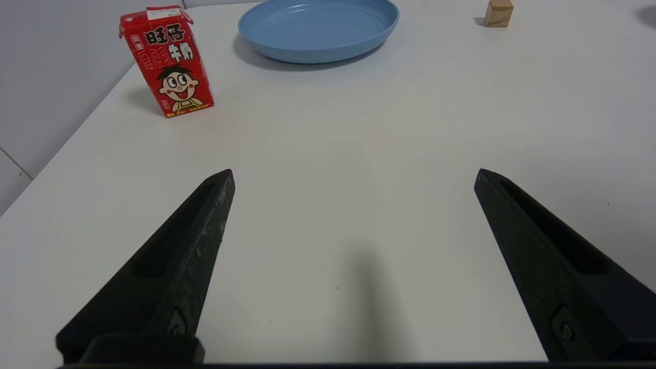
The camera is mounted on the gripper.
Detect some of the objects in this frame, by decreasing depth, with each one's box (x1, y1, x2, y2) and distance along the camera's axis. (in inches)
- blue plate: [239, 0, 399, 64]; 17.2 in
- red milk carton: [119, 6, 214, 117]; 10.8 in

